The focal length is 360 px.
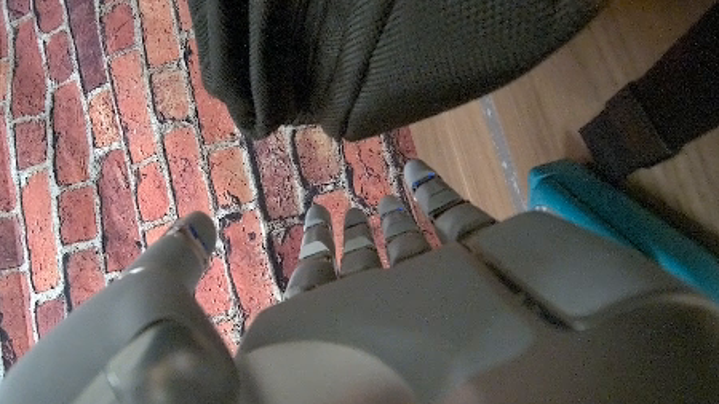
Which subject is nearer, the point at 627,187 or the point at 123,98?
the point at 627,187

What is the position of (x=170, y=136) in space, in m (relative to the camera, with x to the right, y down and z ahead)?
(-0.307, -0.097, 0.531)

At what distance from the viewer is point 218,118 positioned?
1.761 ft

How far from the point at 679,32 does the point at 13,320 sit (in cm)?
78.4

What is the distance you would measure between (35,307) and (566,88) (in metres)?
0.719

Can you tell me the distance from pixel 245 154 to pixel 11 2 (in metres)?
0.571

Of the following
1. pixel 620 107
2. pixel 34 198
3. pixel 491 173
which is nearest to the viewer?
pixel 620 107

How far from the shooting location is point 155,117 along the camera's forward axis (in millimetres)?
536

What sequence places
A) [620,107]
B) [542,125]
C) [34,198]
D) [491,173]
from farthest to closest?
[34,198] → [491,173] → [542,125] → [620,107]

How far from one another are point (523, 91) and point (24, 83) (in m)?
0.788

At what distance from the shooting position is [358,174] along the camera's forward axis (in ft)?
1.763

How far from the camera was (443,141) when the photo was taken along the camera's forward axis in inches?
16.03

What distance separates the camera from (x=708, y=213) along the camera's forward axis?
0.469 ft

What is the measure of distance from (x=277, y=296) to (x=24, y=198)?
46.0 cm

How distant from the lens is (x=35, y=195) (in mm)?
521

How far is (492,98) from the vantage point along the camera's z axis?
271mm

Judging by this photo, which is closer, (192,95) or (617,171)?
(617,171)

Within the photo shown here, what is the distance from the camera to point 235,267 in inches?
20.03

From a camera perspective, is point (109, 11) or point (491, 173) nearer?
point (491, 173)

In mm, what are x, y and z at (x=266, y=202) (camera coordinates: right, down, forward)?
(-143, 0, 522)

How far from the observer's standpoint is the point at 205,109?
1.766 feet

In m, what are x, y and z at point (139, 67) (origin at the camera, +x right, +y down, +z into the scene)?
(-0.374, -0.210, 0.549)

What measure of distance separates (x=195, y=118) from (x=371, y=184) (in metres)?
0.296
